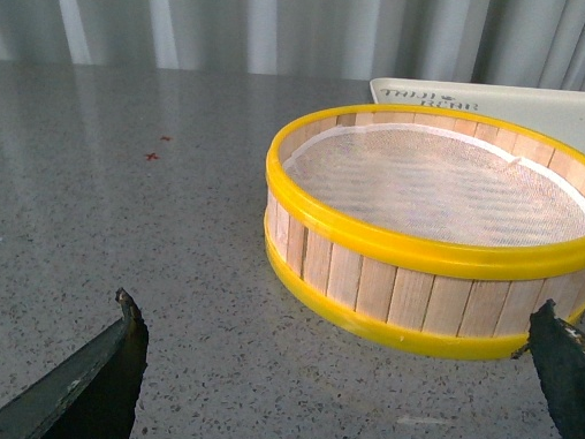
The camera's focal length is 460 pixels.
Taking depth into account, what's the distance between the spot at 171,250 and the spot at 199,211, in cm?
5.6 centimetres
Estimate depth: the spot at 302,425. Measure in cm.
19.7 centimetres
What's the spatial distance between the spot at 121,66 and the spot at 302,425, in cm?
71.0 centimetres
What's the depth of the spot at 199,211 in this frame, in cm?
35.4 centimetres
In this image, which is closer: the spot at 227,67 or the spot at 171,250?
the spot at 171,250
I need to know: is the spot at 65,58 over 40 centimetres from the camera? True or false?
true
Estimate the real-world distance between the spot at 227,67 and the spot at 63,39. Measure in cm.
26.3 centimetres
